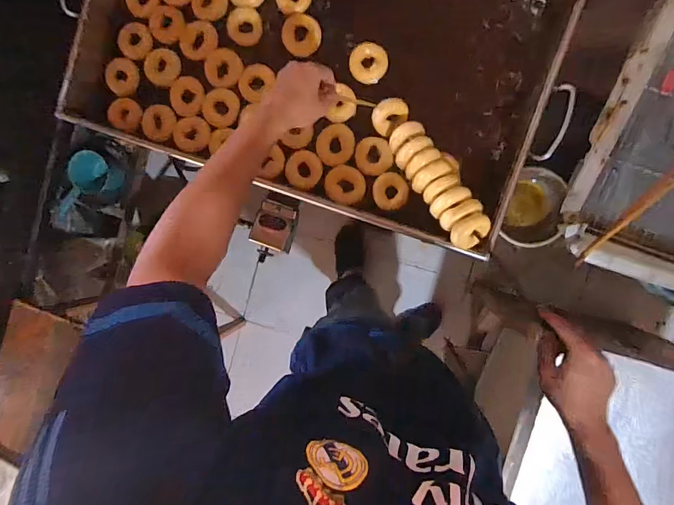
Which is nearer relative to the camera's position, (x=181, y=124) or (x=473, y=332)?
(x=181, y=124)

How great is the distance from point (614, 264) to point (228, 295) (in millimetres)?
1299

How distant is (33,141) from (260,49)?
0.686 m

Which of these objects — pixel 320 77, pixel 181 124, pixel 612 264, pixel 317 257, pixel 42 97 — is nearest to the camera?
pixel 320 77

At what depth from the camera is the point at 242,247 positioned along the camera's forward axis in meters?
1.601

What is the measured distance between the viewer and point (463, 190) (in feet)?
2.255

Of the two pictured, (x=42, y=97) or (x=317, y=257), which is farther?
(x=317, y=257)

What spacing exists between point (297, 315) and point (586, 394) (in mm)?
1303

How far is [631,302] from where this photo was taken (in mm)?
1562

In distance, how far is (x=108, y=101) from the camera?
83.3 centimetres

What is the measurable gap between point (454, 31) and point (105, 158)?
1248mm

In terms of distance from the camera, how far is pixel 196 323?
0.372m

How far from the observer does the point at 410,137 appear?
73.8 centimetres

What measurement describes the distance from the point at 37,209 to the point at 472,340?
4.449 ft

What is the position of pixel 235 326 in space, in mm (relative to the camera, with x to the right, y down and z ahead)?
(-414, 301, 1651)

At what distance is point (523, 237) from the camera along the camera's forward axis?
1109 mm

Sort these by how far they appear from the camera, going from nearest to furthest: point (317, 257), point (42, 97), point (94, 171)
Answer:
point (42, 97) < point (94, 171) < point (317, 257)

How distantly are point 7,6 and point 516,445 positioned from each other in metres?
1.553

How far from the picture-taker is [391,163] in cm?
77.7

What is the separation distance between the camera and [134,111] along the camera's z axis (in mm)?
833

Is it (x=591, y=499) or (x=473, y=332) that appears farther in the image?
(x=473, y=332)

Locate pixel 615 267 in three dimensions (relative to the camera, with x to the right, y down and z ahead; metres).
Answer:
(0.471, 0.025, 0.687)

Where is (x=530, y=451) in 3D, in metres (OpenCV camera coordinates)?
(0.403, 0.414, 0.847)
